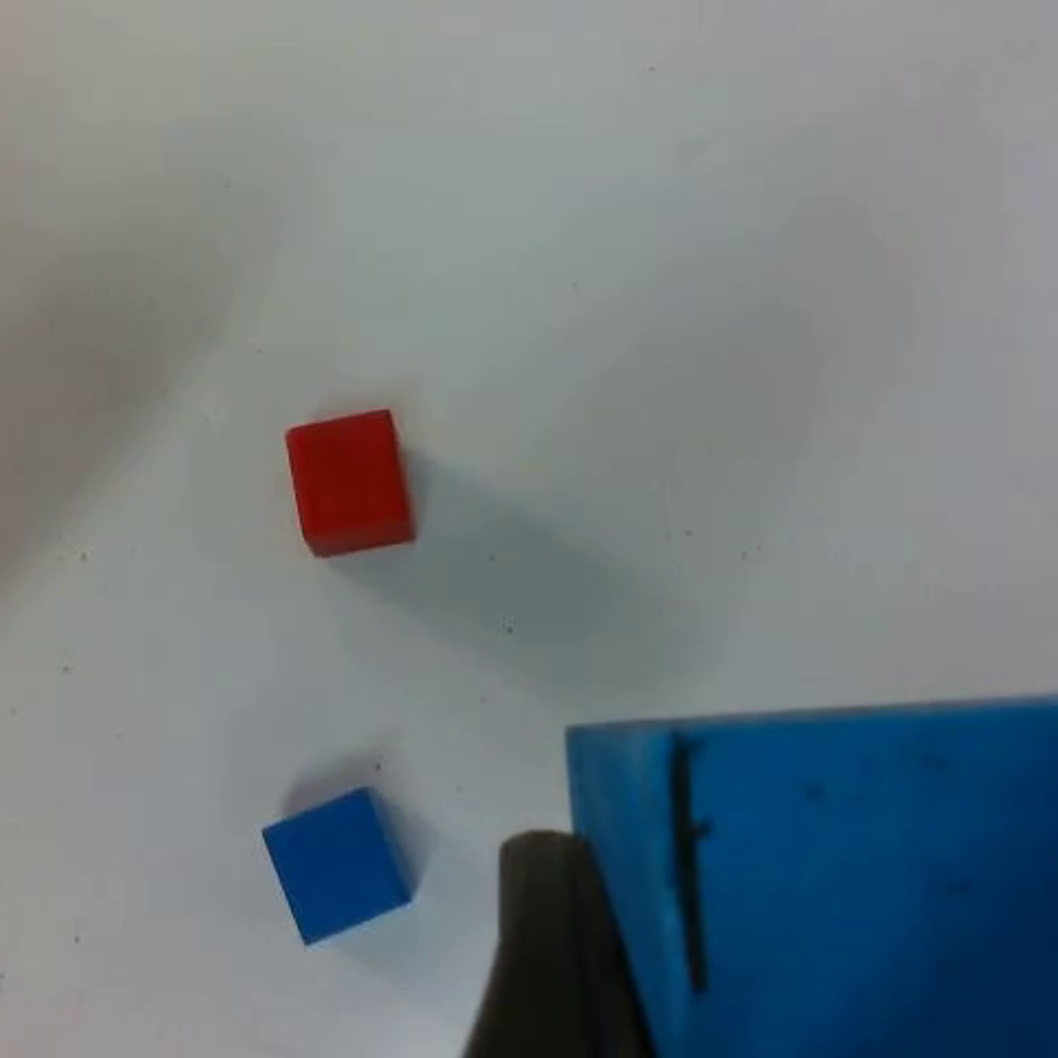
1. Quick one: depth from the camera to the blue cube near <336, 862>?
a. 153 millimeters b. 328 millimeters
b
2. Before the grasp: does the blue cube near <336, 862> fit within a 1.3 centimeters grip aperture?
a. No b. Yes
a
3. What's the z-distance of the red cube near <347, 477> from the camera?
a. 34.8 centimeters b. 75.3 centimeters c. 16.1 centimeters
a
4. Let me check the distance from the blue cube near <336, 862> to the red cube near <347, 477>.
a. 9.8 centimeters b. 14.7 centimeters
a
